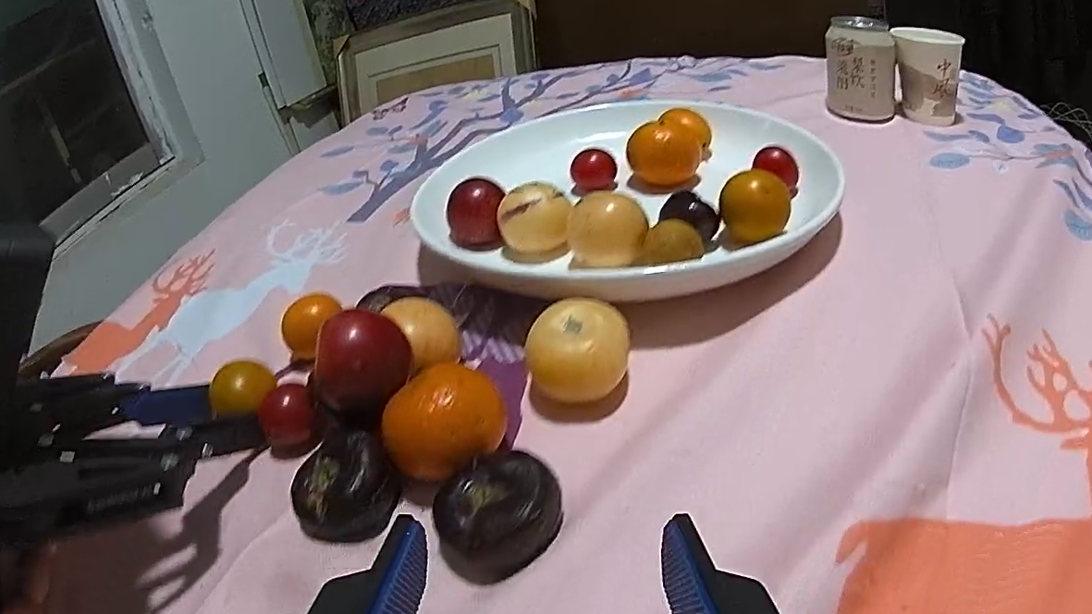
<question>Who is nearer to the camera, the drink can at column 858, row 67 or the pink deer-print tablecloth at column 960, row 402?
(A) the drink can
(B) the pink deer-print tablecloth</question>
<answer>(B) the pink deer-print tablecloth</answer>
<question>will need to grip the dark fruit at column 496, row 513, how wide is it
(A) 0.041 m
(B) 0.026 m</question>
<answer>(A) 0.041 m</answer>
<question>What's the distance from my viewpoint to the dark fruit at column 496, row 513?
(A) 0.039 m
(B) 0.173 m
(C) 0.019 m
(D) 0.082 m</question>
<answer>(B) 0.173 m</answer>
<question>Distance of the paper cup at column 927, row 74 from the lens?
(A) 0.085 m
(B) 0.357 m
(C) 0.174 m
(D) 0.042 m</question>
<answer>(B) 0.357 m</answer>
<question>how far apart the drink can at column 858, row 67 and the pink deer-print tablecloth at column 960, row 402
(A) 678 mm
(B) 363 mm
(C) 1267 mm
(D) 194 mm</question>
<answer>(B) 363 mm</answer>
